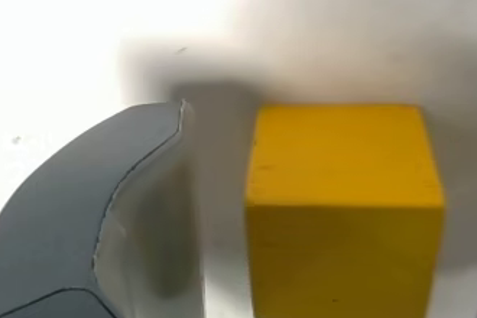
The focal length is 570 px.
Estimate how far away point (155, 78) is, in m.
0.153
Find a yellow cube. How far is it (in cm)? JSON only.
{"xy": [346, 211], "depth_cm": 11.3}
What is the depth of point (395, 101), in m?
0.143
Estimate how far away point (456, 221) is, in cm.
16.2
